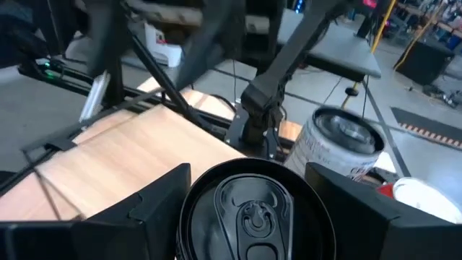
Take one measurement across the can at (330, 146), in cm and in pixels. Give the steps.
Real size: about 5.3 cm
Edge pixels: (301, 131), (371, 167)
Apparent size = sqrt((371 - 301)^2 + (167 - 131)^2) = 79 px
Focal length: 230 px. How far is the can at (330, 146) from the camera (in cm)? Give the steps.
Depth = focal length * real size / apparent size = 230 * 5.3 / 79 = 15.4 cm
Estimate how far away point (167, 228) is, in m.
0.075
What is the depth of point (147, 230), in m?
0.061
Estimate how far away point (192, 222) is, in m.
0.076
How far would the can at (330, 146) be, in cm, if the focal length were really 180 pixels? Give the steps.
Depth = focal length * real size / apparent size = 180 * 5.3 / 79 = 12.1 cm
